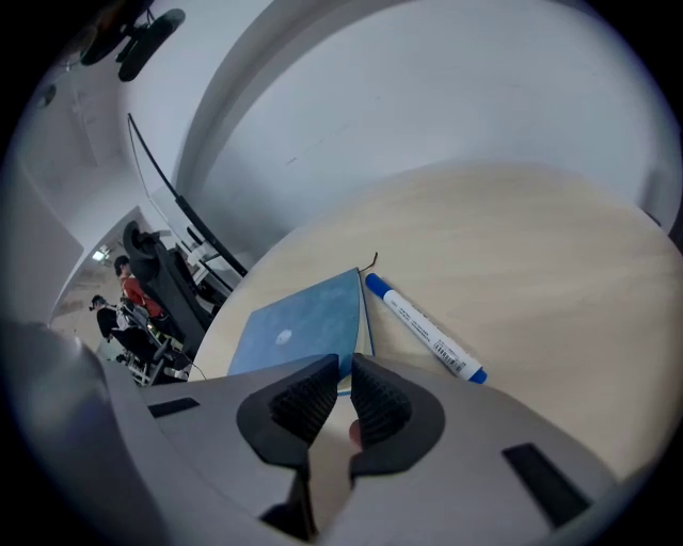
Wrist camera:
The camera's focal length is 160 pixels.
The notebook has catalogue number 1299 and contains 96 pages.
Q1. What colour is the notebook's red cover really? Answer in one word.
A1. Blue

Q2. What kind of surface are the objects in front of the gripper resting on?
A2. They are resting on a light, wood-coloured tabletop.

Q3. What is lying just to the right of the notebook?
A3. A white marker is lying just to the right of the notebook.

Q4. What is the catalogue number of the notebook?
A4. The notebook's catalogue number is 1299.

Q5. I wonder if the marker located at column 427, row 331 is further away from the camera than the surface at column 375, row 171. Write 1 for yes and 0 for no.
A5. 0

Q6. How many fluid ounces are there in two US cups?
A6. There are 16 US fluid ounces in two US cups.

